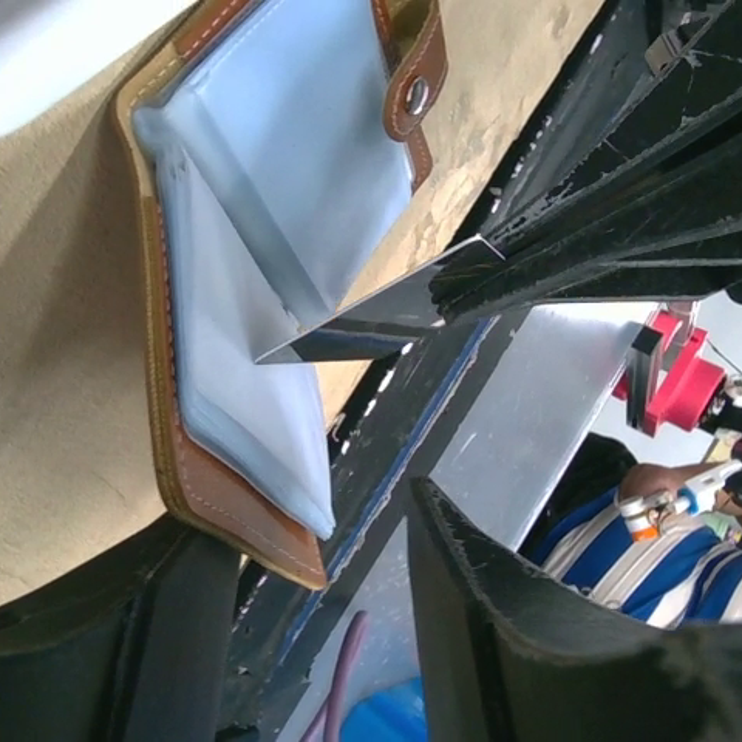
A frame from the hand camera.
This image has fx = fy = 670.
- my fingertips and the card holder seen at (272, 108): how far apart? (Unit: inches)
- 3.4 in.
